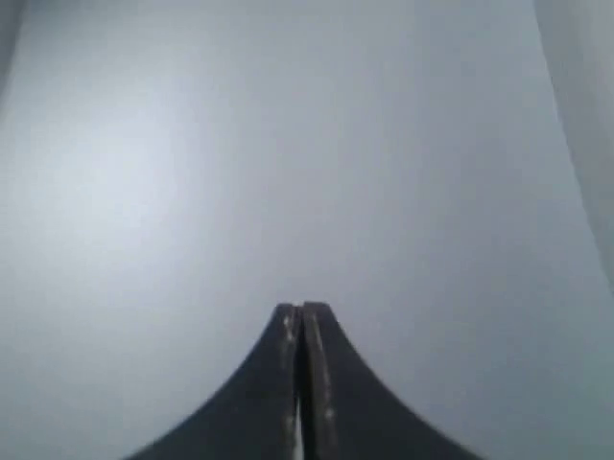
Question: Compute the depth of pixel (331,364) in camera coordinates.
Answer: 86 mm

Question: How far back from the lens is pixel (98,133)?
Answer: 470 mm

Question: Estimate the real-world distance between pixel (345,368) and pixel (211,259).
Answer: 348 mm

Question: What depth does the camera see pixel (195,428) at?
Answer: 66 mm

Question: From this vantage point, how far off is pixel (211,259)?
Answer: 421 mm

